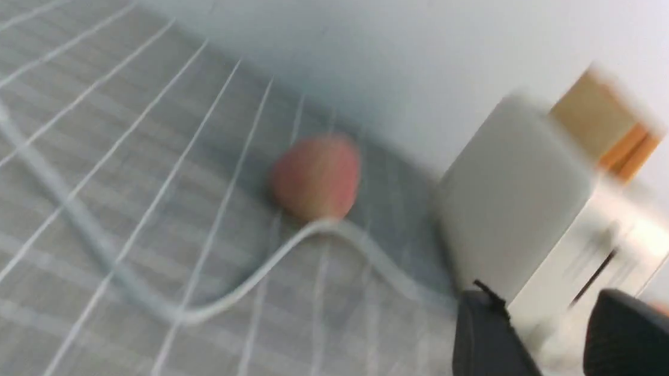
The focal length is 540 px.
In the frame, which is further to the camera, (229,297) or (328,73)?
(328,73)

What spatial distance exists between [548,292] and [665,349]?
407 mm

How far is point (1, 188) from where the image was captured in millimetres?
297

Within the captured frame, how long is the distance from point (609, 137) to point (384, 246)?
22.4 centimetres

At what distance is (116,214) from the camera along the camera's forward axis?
1.088ft

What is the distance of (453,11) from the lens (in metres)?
0.710

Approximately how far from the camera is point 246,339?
0.319m

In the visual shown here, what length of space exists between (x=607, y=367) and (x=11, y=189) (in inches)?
11.97

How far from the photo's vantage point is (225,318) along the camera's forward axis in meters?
0.321

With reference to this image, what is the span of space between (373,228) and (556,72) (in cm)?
40.6

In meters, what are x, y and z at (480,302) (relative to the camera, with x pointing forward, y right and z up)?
(0.106, 0.029, -0.023)

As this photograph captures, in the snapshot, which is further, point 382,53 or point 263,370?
point 382,53

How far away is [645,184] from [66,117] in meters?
0.805

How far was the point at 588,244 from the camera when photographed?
1.496 feet

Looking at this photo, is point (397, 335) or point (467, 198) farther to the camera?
point (467, 198)

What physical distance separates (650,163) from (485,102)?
279mm

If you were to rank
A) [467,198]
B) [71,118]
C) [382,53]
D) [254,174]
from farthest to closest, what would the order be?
[382,53]
[467,198]
[254,174]
[71,118]

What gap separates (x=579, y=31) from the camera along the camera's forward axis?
0.724 m

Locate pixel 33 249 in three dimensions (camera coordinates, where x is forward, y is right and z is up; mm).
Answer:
(280, -154, -32)

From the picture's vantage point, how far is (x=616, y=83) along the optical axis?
0.756 m

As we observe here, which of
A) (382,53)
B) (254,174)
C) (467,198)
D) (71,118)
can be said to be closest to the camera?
(71,118)

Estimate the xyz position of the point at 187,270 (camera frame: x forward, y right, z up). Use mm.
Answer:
(332, -90, -50)

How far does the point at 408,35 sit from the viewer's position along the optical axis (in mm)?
725
